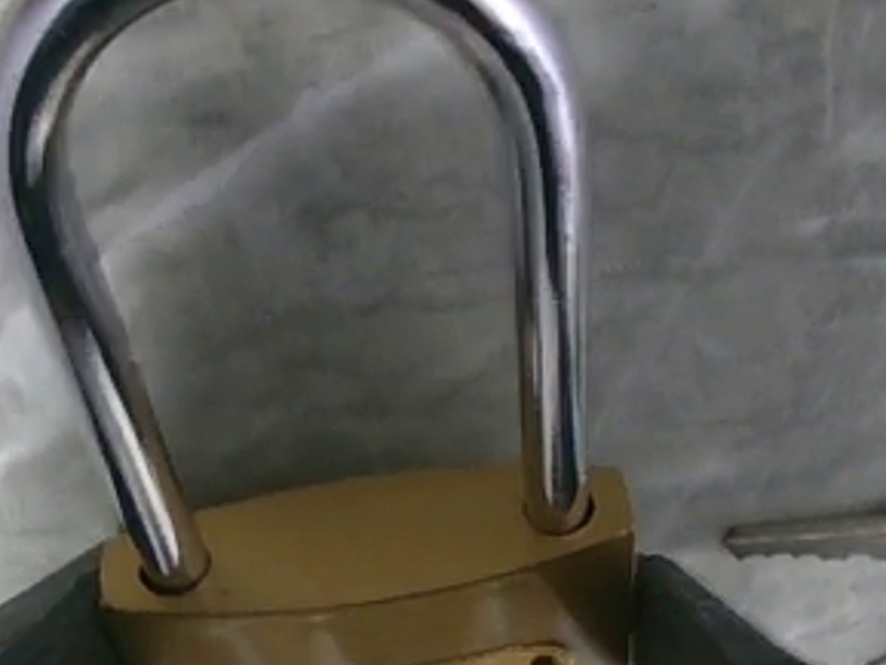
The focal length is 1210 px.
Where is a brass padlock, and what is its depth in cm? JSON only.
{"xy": [412, 626], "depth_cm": 12.6}
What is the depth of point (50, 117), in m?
0.095
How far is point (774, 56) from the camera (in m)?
0.123
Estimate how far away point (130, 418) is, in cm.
11.6
